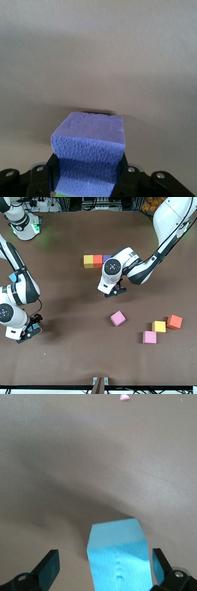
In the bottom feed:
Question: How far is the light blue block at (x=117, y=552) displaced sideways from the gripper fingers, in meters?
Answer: Roughly 0.011 meters to the right.

